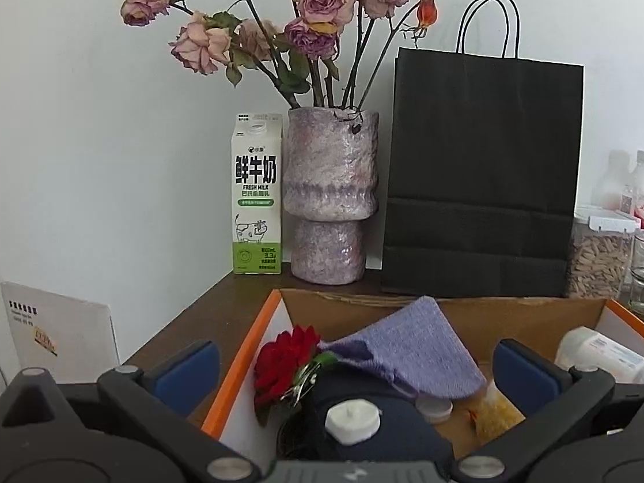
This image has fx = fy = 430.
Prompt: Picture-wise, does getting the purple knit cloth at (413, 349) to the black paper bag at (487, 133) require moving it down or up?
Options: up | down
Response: up

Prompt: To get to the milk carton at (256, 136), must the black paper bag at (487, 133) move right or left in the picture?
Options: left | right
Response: left

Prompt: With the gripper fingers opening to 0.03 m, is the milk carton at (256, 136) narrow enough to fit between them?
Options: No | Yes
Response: No

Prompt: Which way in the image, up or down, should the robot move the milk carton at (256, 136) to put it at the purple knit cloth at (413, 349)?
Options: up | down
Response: down

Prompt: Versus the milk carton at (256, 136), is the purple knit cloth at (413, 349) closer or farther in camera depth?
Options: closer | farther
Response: closer

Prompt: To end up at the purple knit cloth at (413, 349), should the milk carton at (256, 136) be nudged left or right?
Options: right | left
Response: right

